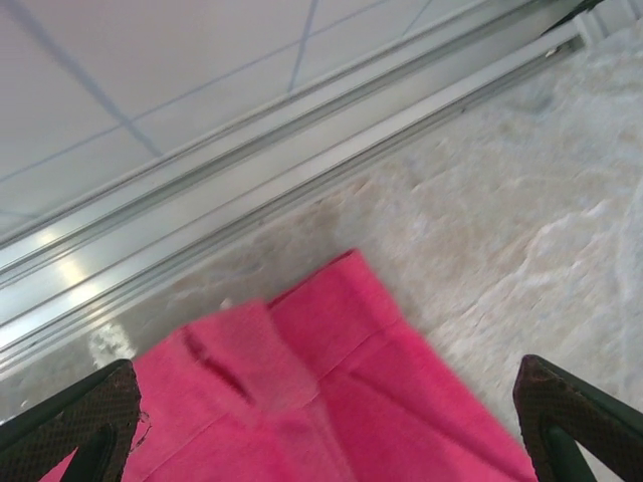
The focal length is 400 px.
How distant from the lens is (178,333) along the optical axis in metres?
0.142

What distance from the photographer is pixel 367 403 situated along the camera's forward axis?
0.625 ft

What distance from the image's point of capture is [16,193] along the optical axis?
16.2cm

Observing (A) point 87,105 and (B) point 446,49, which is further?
(B) point 446,49

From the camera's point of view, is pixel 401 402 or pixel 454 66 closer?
pixel 401 402

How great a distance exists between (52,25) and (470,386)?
222mm

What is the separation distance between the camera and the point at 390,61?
222mm

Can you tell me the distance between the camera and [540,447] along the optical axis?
8.4 centimetres

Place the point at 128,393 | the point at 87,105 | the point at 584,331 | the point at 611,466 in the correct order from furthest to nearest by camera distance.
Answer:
the point at 584,331, the point at 87,105, the point at 128,393, the point at 611,466

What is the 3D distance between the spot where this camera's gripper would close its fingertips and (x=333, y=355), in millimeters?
94

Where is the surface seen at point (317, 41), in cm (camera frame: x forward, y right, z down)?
(17.4, -0.1, -9.0)

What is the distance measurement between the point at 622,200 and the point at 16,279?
0.334 m

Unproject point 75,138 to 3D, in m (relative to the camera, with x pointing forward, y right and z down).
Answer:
(0.142, -0.089, -0.039)

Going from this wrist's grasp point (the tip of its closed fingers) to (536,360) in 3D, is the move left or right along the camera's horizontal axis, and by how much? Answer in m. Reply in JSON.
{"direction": "right", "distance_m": 0.047}

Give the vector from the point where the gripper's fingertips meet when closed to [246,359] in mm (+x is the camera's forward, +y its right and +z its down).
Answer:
(42, -27, 7)

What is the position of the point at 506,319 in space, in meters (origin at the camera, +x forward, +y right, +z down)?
(0.212, 0.101, 0.041)

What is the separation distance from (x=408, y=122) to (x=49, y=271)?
0.651ft

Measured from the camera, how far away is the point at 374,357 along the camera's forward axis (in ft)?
0.629

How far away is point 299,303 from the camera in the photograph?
185mm

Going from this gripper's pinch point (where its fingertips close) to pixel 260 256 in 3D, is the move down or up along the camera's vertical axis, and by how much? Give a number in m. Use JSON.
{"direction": "up", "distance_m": 0.027}

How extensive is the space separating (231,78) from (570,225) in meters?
0.197

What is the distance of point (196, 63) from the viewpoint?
5.41 inches

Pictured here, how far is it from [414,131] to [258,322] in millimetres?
133

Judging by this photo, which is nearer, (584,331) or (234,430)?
(234,430)

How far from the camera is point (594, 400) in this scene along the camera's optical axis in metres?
0.069

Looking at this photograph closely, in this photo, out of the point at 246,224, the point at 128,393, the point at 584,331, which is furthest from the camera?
the point at 584,331

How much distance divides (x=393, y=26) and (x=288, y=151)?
0.087 meters
